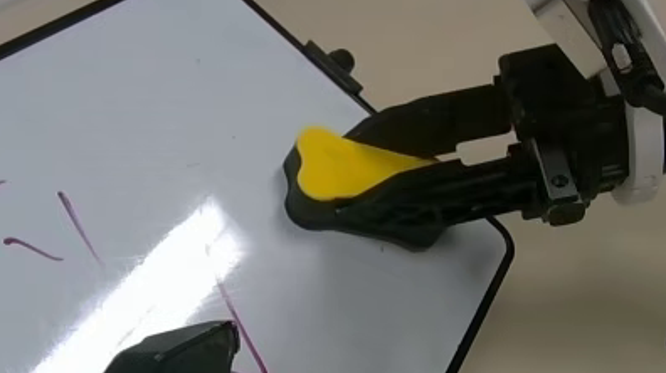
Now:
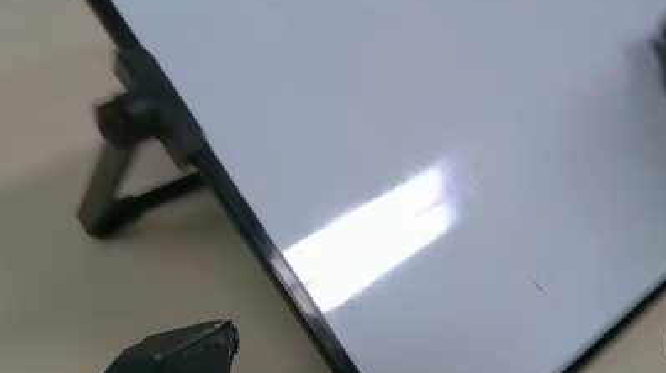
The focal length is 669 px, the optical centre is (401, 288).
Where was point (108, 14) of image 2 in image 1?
out of view
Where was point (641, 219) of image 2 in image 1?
out of view
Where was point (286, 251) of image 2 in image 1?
out of view
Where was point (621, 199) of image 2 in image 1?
out of view
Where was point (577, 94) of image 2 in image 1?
hidden
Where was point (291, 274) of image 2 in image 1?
out of view
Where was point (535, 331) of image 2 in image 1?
out of view
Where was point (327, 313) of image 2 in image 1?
out of view
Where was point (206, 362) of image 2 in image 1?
on the gripper
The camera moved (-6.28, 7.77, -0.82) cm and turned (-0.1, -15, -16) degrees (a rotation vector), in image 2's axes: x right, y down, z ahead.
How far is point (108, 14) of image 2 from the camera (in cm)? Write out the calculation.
Match in image 1: out of view, so can't triangulate
Depth ≈ 16.9 cm
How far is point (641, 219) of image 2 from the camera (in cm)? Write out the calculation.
Match in image 1: out of view, so can't triangulate
Depth ≈ 22.8 cm
